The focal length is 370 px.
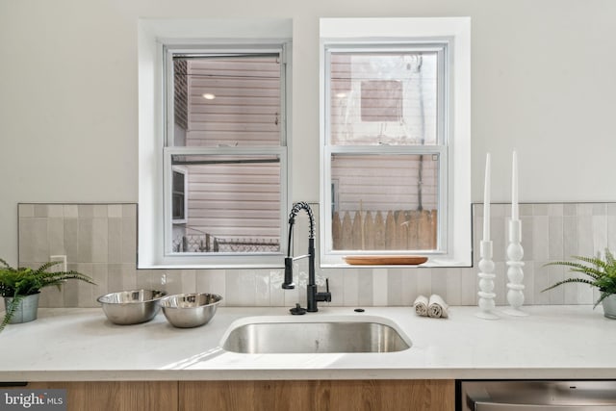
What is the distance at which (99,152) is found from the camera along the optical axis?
177 centimetres

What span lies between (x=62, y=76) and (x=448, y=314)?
209 centimetres

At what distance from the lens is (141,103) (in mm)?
1818

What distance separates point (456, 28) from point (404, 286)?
1.32 m

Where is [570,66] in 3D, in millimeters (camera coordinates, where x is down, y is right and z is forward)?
(-667, 1262, 1776)

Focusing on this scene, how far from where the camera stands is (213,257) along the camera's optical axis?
6.66 ft

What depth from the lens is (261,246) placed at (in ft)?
6.77

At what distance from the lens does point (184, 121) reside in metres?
2.09

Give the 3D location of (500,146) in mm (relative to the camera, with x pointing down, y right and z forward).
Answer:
(-284, 932, 1783)

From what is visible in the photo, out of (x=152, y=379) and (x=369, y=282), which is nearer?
(x=152, y=379)

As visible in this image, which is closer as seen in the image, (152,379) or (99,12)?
(152,379)

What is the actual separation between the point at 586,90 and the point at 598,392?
1.38m

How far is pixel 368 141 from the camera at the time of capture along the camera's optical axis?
2.07 meters

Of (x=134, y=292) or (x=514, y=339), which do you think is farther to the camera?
(x=134, y=292)

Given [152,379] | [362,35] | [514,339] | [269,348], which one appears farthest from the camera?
[362,35]

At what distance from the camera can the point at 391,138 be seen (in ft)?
6.80

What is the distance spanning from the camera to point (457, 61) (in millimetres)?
1910

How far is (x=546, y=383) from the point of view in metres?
1.10

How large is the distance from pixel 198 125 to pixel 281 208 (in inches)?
26.3

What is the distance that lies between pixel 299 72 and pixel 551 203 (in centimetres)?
137

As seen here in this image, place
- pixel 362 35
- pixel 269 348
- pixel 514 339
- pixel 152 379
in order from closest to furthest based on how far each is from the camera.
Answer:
pixel 152 379, pixel 514 339, pixel 269 348, pixel 362 35

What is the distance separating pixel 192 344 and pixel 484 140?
157 cm

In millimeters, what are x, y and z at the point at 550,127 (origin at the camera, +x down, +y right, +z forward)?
(-376, 1168, 1781)
